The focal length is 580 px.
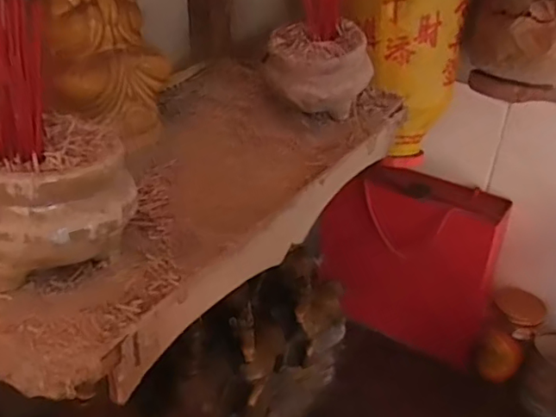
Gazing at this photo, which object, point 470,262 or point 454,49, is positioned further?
point 470,262

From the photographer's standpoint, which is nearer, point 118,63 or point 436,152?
point 118,63

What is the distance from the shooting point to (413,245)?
73.2 cm

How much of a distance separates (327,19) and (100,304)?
0.305 meters

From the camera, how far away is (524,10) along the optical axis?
0.524 metres

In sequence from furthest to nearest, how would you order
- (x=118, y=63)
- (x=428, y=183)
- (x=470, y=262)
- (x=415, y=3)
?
(x=428, y=183) → (x=470, y=262) → (x=415, y=3) → (x=118, y=63)

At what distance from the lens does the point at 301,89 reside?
48.2 cm

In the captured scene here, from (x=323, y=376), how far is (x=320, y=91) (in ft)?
1.449

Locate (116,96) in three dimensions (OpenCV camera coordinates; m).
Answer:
(-0.121, -0.083, 0.429)

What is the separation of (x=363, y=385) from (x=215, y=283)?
1.621ft

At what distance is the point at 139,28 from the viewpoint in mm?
454

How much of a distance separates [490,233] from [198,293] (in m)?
0.451

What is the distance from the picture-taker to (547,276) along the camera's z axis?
773mm

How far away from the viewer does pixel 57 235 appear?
0.278 m

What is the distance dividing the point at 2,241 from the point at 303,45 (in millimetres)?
293

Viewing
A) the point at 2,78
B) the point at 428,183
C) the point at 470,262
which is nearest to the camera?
the point at 2,78

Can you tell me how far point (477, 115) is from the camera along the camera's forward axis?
2.328 feet

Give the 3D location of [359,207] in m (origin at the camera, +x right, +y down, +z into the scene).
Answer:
(0.108, -0.002, 0.776)

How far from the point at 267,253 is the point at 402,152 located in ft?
1.004

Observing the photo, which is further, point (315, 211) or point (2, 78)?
point (315, 211)

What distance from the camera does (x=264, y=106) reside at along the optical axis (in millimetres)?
526

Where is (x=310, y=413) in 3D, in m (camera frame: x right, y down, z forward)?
(0.040, 0.256, 0.736)

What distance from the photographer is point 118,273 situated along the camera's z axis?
1.060 ft
